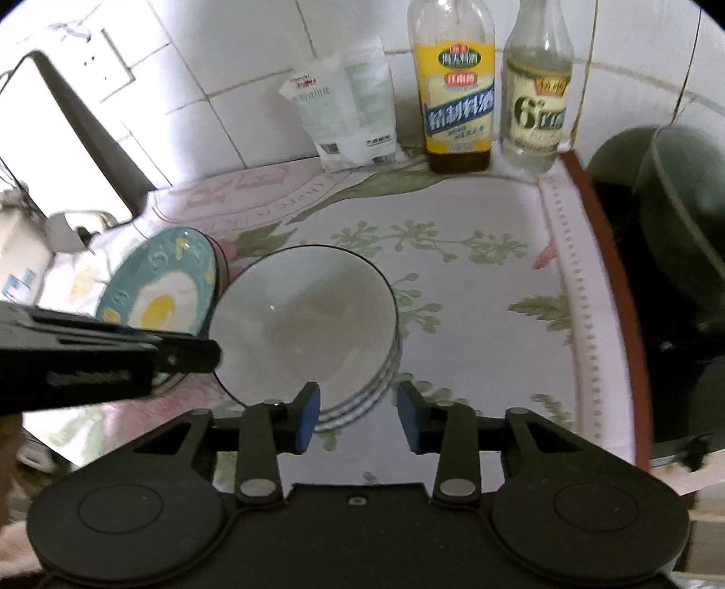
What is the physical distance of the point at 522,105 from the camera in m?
0.253

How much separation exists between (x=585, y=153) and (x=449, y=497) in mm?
469

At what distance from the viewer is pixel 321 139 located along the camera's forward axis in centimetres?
33.2

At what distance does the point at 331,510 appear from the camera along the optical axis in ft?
0.171

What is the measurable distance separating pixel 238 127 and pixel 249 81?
0.248 feet

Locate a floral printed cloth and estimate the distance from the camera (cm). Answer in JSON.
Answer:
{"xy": [475, 290], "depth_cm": 28.3}

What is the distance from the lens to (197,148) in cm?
39.8

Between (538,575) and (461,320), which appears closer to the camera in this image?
(538,575)

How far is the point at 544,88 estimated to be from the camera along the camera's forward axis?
22.1 centimetres

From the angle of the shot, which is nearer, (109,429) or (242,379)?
(242,379)

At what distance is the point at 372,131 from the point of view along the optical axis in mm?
323

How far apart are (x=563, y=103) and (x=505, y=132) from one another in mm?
79

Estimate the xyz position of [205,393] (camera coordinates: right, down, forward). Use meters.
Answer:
(-0.146, 0.077, 0.295)

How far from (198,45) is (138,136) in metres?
0.186

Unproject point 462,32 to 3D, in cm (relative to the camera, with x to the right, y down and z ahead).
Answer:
(8.7, -23.5, 19.7)

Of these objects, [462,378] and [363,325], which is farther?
[462,378]

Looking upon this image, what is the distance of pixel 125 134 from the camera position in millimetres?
356

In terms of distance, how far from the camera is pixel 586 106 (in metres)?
0.272
